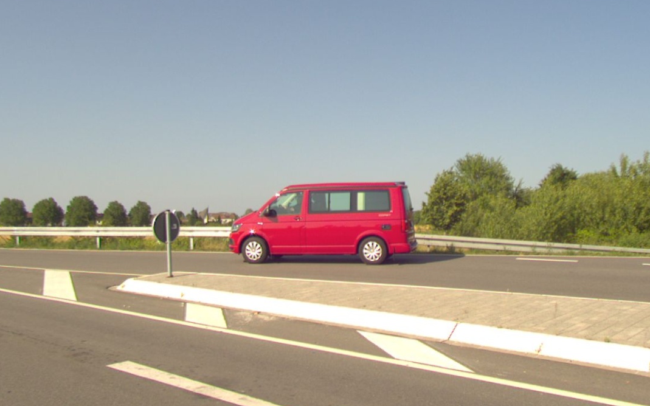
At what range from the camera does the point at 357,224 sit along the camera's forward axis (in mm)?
14526

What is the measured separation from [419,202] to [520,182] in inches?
2239

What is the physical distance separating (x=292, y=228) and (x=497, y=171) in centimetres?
5716

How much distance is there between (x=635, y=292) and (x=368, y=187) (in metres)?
6.39

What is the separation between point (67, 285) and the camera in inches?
473

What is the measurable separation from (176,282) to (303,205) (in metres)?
4.87

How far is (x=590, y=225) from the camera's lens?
3431 cm

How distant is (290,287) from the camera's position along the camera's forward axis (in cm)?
989

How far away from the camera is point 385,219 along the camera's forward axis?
14384 mm

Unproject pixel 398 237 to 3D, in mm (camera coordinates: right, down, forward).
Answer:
(1768, 819, 14579)

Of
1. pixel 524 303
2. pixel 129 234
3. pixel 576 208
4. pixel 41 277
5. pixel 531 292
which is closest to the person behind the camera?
pixel 524 303

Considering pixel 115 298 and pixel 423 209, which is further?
pixel 423 209

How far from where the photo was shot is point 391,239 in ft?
47.8

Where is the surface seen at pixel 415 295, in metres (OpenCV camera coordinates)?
(1.34, 1.32, 8.92)

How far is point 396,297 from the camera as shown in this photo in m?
8.73

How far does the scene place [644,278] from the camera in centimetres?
1179

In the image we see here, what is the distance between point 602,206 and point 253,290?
29.2 m

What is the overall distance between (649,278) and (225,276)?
27.9 ft

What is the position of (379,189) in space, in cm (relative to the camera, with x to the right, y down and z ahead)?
(130, -32, 1455)

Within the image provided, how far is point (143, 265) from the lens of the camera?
16.0 meters

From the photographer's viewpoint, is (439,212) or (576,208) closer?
(439,212)

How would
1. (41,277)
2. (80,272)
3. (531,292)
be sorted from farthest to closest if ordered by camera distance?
(80,272), (41,277), (531,292)

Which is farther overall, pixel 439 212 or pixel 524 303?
pixel 439 212
